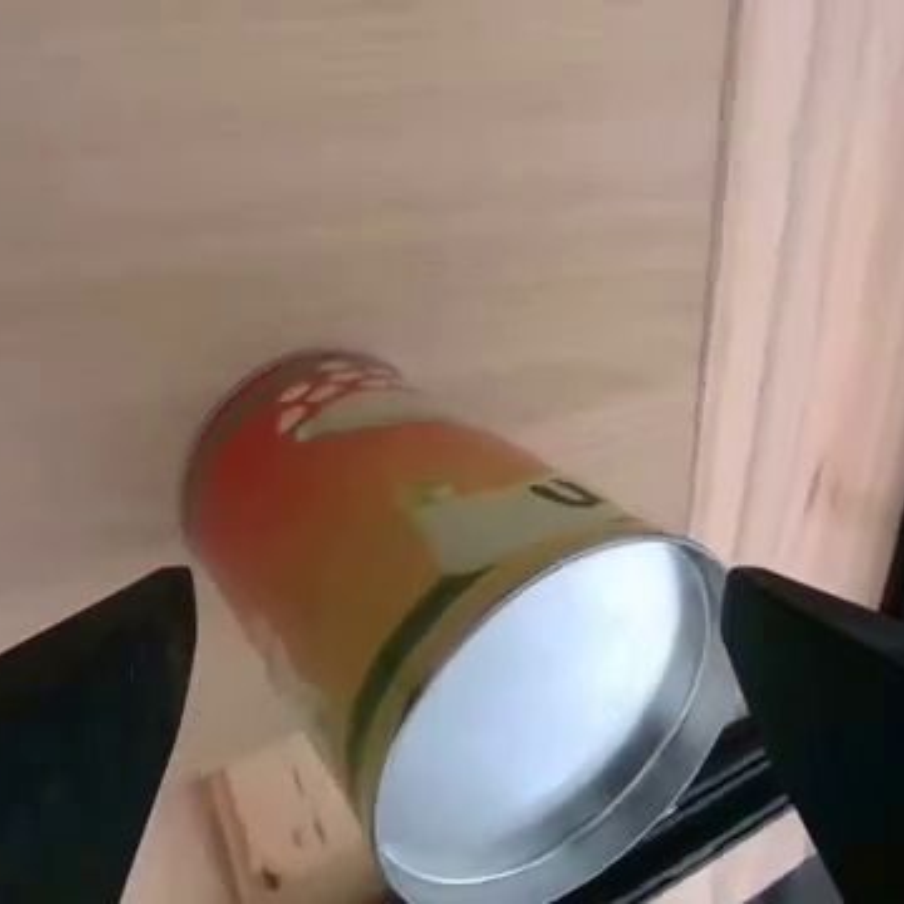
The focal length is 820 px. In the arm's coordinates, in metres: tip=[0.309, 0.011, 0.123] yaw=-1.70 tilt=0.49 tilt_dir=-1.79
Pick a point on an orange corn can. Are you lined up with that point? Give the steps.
Orange corn can: pixel (428, 603)
Going straight down, the gripper lands at: (444, 569)
Error right in the picture ≈ -0.004 m
Error up in the picture ≈ -0.003 m
Picture right, in the arm's axes = (cos(yaw), sin(yaw)) = (cos(-1.70), sin(-1.70)) = (-0.129, -0.992)
Picture up, in the arm's axes = (-sin(yaw), cos(yaw)) = (0.992, -0.129)
Move = error right · picture right + error up · picture up = -0.004 · (-0.129, -0.992) + (-0.003) · (0.992, -0.129) = (-0.002, 0.004) m
Target = tip + move = (0.309, 0.011) + (-0.002, 0.004) = (0.307, 0.015) m
Length of the move = √((-0.002)² + 0.004²) = 0.004 m
Lined up (within 0.02 m)? 0.004 < 0.02, so yes
